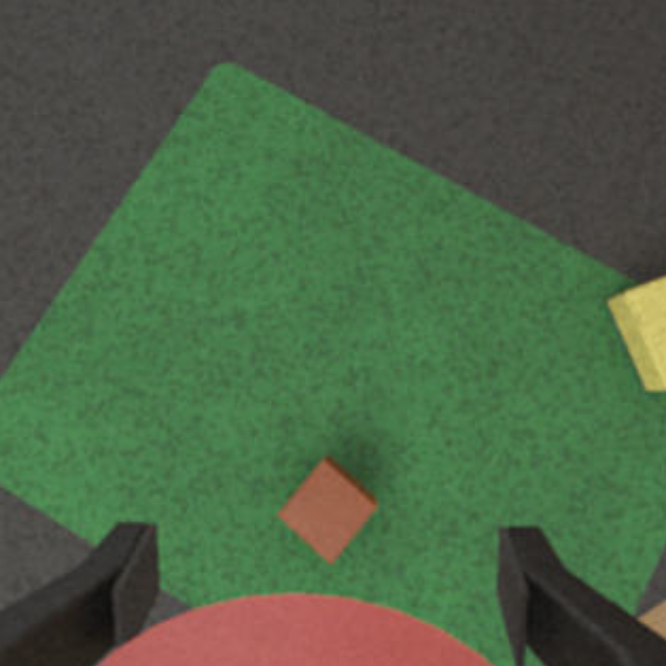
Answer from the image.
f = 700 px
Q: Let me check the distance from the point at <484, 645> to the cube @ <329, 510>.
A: Approximately 14 centimetres.
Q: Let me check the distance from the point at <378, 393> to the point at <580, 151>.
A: Approximately 23 centimetres.
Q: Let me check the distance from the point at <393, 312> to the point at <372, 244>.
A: Approximately 5 centimetres.
